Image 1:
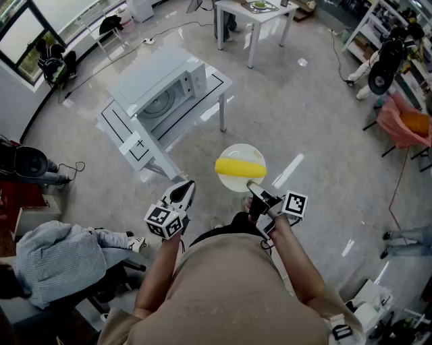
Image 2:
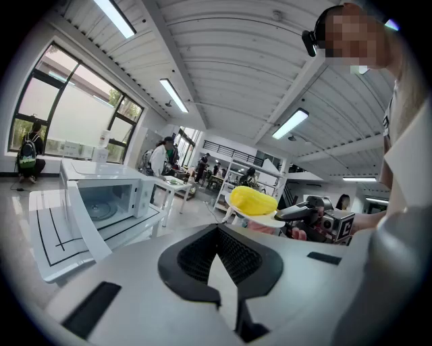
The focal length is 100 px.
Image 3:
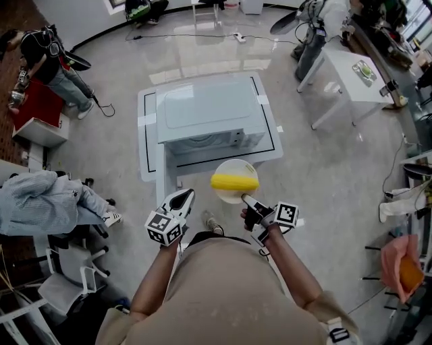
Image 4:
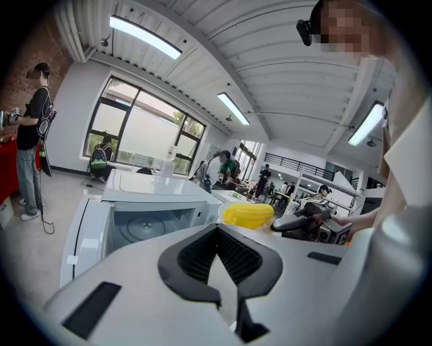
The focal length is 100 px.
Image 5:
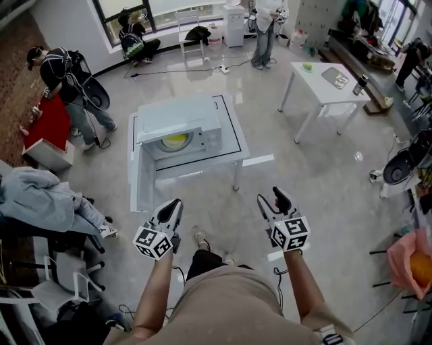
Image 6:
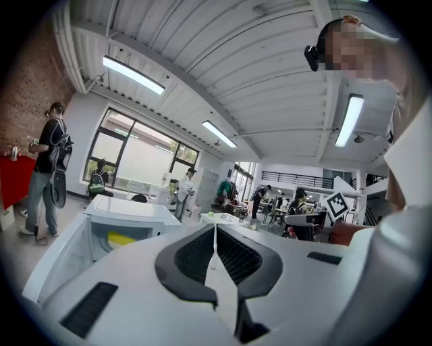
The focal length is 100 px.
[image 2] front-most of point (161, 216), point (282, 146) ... Point (161, 216).
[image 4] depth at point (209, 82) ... 1.86 m.
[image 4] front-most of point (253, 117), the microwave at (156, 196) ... The microwave at (156, 196).
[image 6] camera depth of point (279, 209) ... 3.59 m.
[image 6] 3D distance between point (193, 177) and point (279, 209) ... 3.71 m.
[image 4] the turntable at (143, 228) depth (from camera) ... 0.37 m.
